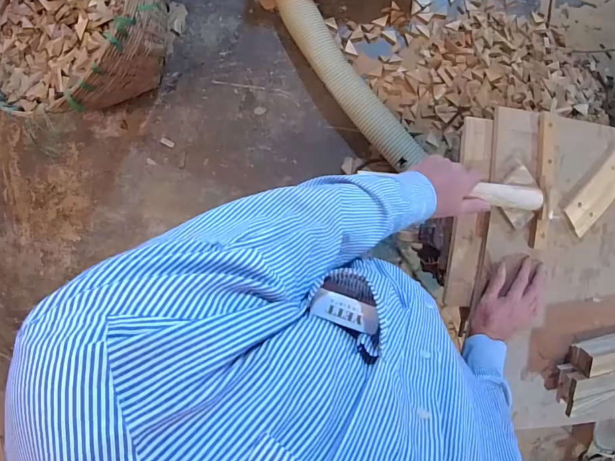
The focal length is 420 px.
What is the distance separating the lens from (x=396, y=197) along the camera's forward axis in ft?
1.745

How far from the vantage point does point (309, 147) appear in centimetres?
151.2

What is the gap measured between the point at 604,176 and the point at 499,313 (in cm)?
33.6

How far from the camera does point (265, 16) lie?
148.8 centimetres

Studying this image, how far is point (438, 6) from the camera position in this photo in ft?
4.656

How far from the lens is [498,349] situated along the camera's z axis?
2.067ft

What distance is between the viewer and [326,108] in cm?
149.7

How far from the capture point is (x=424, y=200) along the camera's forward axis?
0.589m

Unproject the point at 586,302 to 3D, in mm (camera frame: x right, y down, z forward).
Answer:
(547, 161, 673)

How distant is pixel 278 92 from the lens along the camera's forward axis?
4.945 ft

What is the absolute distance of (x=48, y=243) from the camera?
1.638 meters

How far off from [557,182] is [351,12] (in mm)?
1122

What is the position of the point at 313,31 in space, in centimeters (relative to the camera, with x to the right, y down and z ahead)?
(3.2, -74.2, 142.8)

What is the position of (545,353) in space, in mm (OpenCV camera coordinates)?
(461, 253, 686)
